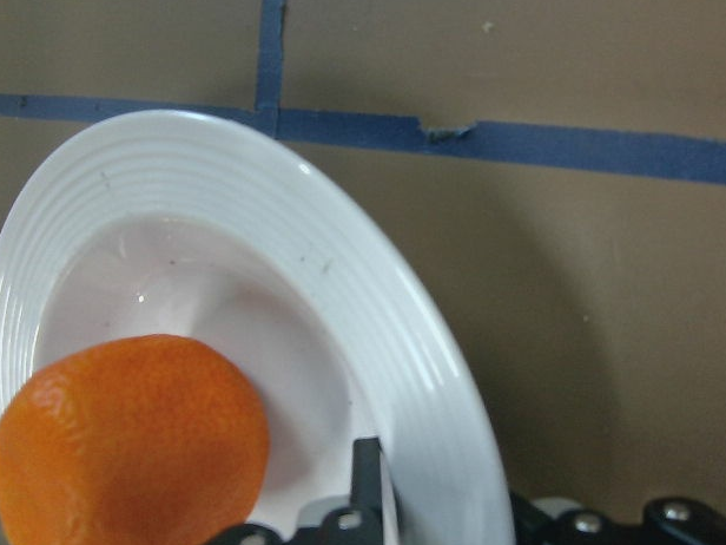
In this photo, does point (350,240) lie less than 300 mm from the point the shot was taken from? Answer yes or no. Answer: Yes
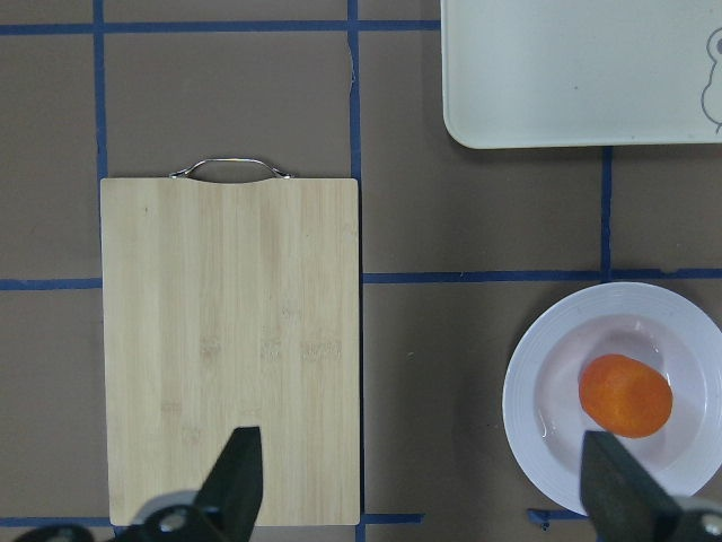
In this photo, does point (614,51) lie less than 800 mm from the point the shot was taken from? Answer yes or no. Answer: Yes
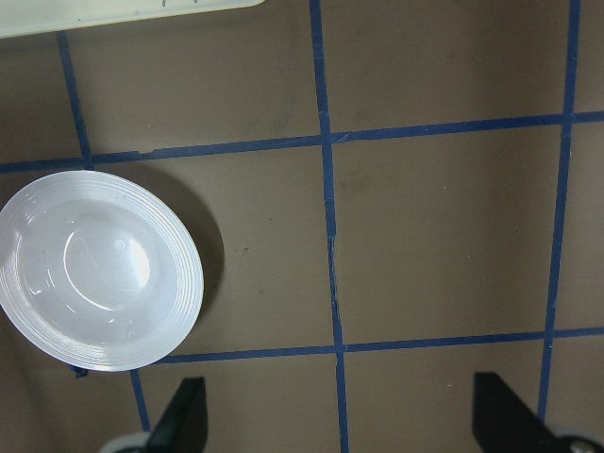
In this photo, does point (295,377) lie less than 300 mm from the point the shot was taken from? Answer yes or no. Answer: No
